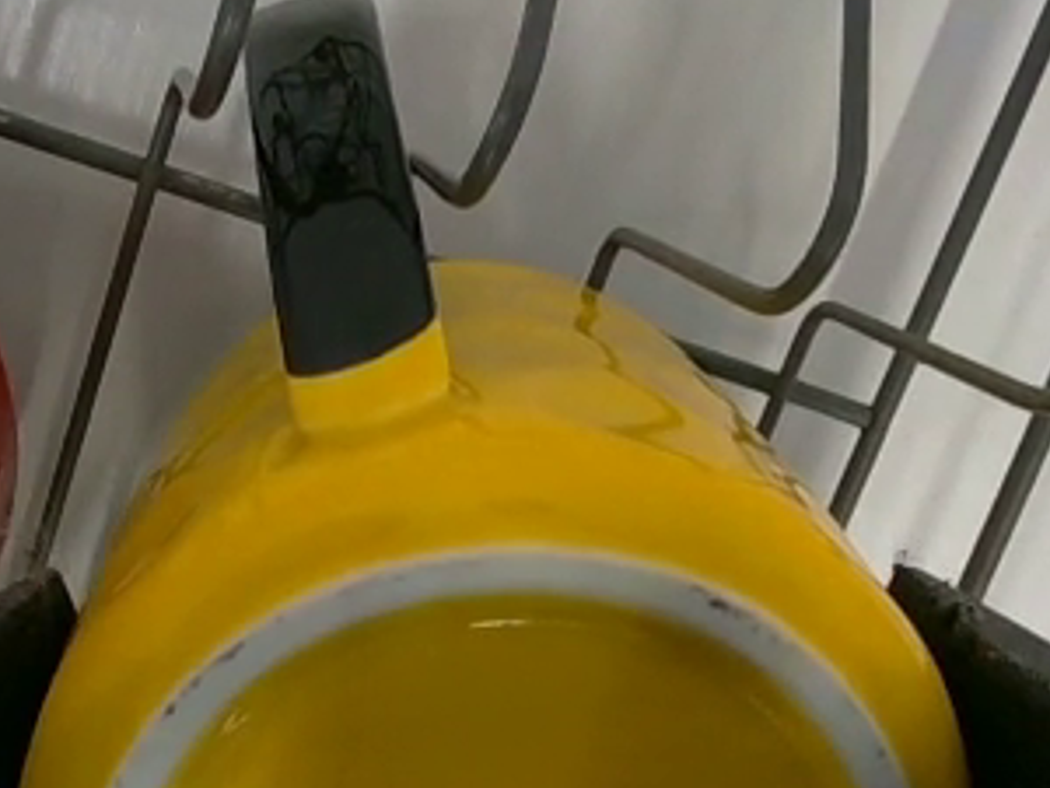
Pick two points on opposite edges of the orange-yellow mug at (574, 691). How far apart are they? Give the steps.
True size ~ 7.1 cm
Edge pixels: (80, 610), (964, 756)
Size in pixels = sqrt((964 - 80)**2 + (756 - 610)**2) = 896 px
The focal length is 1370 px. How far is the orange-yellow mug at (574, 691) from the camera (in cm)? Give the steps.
Depth = focal length * true size / size in pixels = 1370 * 7.1 / 896 = 10.9 cm
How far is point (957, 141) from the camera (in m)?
0.209
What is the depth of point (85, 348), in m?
0.201
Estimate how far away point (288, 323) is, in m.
0.114
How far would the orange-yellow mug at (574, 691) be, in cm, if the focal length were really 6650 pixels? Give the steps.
Depth = focal length * true size / size in pixels = 6650 * 7.1 / 896 = 52.7 cm
